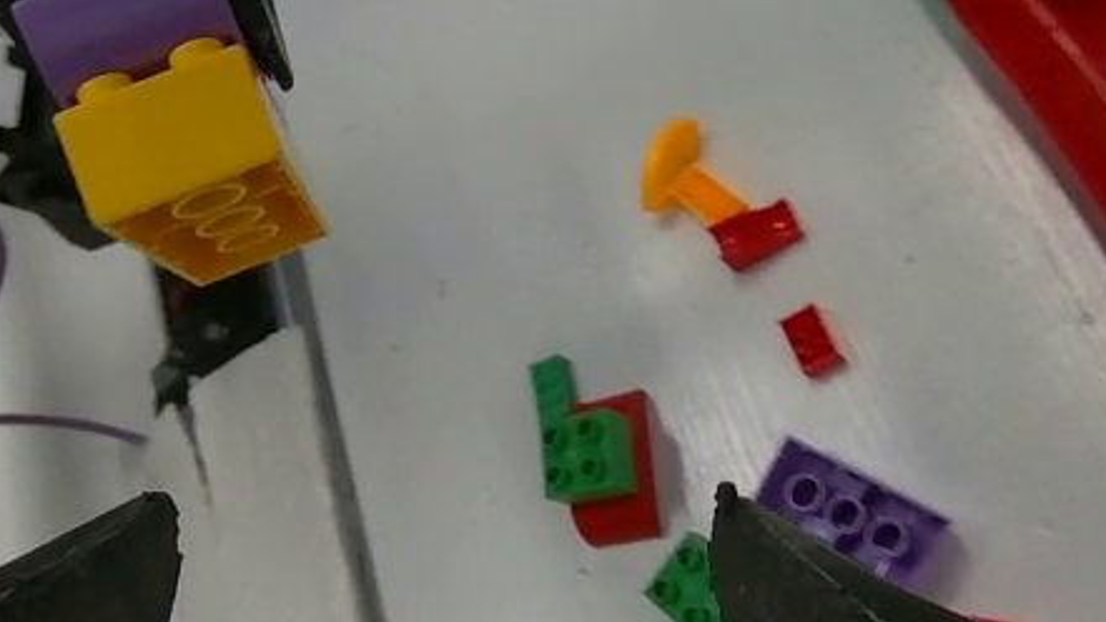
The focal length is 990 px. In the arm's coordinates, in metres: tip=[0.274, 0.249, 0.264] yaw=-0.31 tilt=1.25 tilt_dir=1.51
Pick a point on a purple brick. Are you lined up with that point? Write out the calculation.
Purple brick: at (843, 507)
Going straight down, the gripper lands at: (888, 617)
Error right in the picture ≈ -0.008 m
Error up in the picture ≈ 0.037 m
Picture right, in the arm's axes = (cos(yaw), sin(yaw)) = (cos(-0.31), sin(-0.31)) = (0.952, -0.305)
Picture up, in the arm's axes = (-sin(yaw), cos(yaw)) = (0.305, 0.952)
Move = error right × picture right + error up × picture up = -0.008 × (0.952, -0.305) + 0.037 × (0.305, 0.952) = (0.004, 0.038) m
Target = tip + move = (0.274, 0.249) + (0.004, 0.038) = (0.278, 0.287) m
Length of the move = √(0.004² + 0.038²) = 0.038 m
Lined up (within 0.02 m)? 0.038 ≥ 0.02, so no
